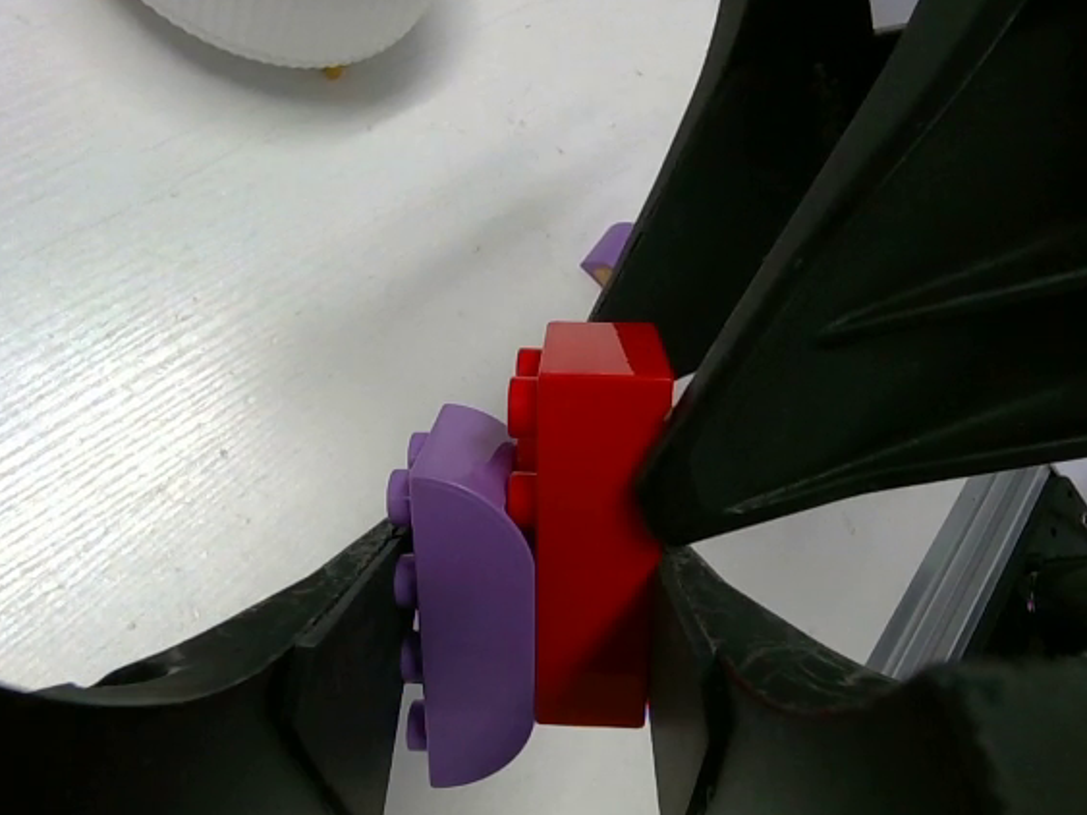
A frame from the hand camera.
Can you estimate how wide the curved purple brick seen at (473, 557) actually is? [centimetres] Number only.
1.9
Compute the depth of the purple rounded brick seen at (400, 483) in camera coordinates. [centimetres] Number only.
12.4
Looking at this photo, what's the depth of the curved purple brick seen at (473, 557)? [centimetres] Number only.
11.8
